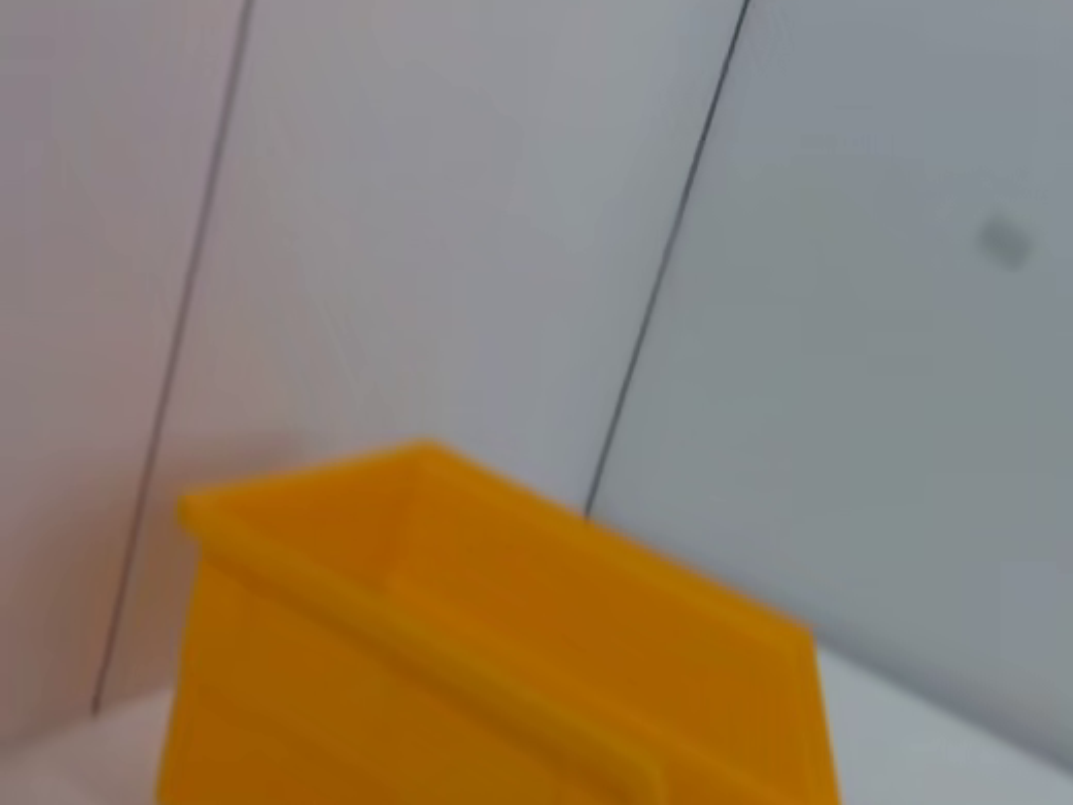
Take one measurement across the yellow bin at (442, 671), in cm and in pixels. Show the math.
Physical size: about 21.8 cm
Edge pixels: (184, 655), (814, 655)
Size in the image = 814 - 184 = 630 px
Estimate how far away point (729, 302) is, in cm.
79.8
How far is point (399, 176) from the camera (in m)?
0.534
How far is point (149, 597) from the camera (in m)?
0.502
